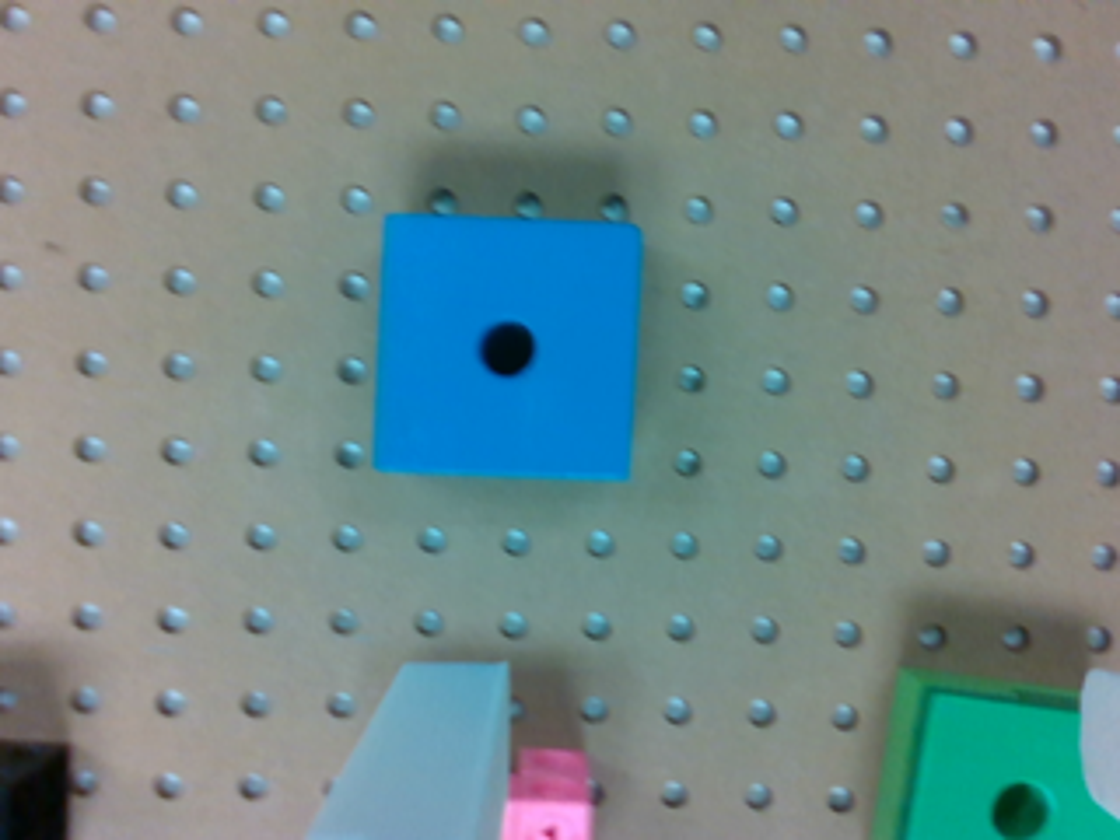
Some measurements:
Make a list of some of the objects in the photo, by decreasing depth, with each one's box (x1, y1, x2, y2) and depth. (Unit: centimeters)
- pink plastic block: [518, 749, 588, 784]; 31.5 cm
- blue square block: [374, 214, 640, 480]; 30.6 cm
- black block: [0, 742, 70, 840]; 30.2 cm
- green square block: [872, 668, 1120, 840]; 29.6 cm

